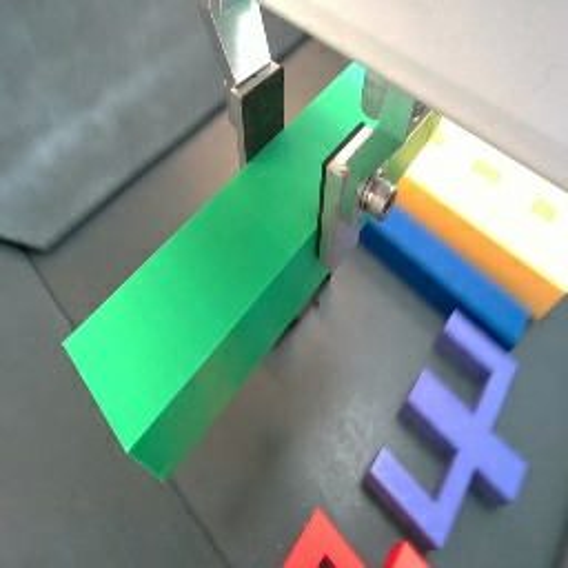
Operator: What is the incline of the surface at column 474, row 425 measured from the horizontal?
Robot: 0 deg.
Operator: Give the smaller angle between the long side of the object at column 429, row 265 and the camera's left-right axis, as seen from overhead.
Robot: 41 deg.
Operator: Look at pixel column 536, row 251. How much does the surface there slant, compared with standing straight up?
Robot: 90 deg.
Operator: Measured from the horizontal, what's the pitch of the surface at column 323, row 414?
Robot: 0 deg.
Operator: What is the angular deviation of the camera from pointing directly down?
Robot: 32 deg.
